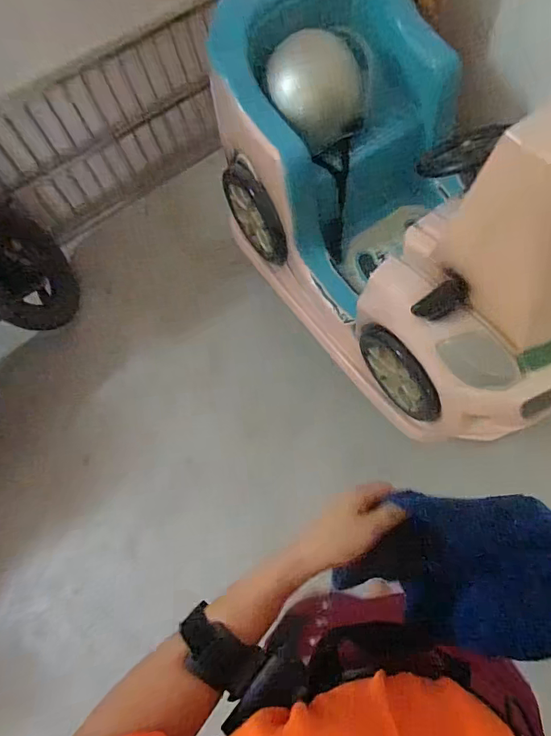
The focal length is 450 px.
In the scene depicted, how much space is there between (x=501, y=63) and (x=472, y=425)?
1060mm

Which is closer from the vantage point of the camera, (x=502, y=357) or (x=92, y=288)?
(x=502, y=357)

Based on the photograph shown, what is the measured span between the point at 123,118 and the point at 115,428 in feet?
3.419

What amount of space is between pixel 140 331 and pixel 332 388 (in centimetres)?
73.4

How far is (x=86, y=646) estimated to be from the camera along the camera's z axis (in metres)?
1.119

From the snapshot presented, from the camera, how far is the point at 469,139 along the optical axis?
0.835 meters

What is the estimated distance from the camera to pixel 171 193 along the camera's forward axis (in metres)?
1.708

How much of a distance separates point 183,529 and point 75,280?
90.2cm

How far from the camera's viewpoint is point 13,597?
4.205ft

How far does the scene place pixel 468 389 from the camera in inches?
34.25

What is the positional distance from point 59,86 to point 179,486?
1.256 metres

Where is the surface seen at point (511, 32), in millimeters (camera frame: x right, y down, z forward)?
(635, -876, 1224)

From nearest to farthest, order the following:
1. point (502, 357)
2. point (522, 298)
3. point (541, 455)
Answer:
1. point (522, 298)
2. point (502, 357)
3. point (541, 455)

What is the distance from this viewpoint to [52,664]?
3.812 feet

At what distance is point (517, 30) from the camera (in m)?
1.210

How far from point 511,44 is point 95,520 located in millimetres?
1787

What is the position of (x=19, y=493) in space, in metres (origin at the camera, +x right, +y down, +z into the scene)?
(-0.849, 0.441, 1.595)

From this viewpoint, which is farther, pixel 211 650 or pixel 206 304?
pixel 206 304

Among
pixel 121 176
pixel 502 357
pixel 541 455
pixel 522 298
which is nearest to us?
pixel 522 298

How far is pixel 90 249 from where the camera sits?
5.566ft

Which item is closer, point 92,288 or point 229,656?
point 229,656

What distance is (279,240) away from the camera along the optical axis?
3.854 feet

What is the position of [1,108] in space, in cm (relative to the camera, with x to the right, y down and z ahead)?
(-74.4, -70.2, 145.0)
